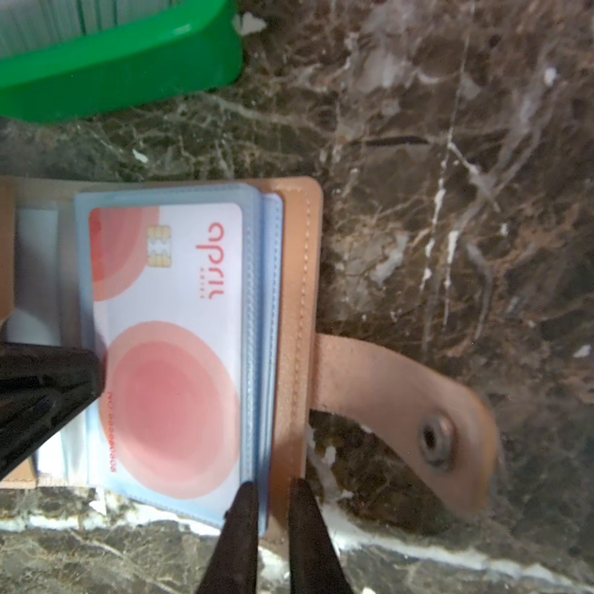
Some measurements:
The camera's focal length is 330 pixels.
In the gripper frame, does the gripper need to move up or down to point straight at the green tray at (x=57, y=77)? Up.
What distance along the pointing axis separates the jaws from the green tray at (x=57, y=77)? 2.7 centimeters.
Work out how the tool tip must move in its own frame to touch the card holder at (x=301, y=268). Right 0.8 centimeters, up 5.5 centimeters, forward 2.4 centimeters.
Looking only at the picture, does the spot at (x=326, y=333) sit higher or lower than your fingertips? Higher.
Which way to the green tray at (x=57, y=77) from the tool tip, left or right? Left.
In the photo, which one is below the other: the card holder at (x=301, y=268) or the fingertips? The fingertips.
